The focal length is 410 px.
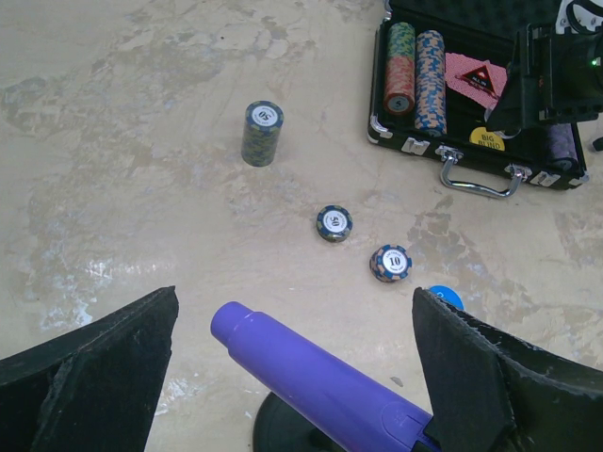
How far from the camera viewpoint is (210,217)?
17.07 inches

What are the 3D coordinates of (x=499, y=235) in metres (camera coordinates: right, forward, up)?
(0.246, 0.492, -0.012)

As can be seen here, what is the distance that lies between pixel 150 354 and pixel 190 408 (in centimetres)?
26.8

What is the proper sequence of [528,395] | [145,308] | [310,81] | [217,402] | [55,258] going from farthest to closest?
[310,81], [55,258], [217,402], [145,308], [528,395]

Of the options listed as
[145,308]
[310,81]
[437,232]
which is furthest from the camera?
[310,81]

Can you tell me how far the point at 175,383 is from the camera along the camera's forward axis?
0.361 metres

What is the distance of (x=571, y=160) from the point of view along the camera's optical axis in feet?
1.678

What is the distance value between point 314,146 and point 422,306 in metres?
0.386

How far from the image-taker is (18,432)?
0.068 metres

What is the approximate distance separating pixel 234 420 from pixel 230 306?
174 mm

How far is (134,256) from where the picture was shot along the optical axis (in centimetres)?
40.2

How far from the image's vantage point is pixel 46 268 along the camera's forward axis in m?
0.382

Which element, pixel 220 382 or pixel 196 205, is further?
pixel 196 205

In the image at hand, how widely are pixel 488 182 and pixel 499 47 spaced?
0.221 metres

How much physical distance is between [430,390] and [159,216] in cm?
35.9

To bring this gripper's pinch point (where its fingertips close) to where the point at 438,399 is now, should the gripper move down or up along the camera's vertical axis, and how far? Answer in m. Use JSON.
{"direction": "down", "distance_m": 0.025}

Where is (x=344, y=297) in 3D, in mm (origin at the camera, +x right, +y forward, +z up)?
(45, 423, -75)

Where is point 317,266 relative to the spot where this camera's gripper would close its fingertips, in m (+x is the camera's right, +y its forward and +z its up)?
(0.020, 0.284, -0.017)

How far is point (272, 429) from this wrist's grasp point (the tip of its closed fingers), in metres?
0.247

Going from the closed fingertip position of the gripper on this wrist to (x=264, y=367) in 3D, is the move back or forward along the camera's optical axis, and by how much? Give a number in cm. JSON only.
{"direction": "forward", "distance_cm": 5.5}

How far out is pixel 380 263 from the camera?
0.426 metres

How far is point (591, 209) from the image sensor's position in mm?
539

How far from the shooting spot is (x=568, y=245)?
50.6 cm

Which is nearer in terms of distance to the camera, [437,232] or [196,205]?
[196,205]

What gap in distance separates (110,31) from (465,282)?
1.739 feet

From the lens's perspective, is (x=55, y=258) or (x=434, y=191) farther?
(x=434, y=191)

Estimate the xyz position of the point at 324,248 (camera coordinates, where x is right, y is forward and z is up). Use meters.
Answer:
(0.026, 0.443, -0.024)
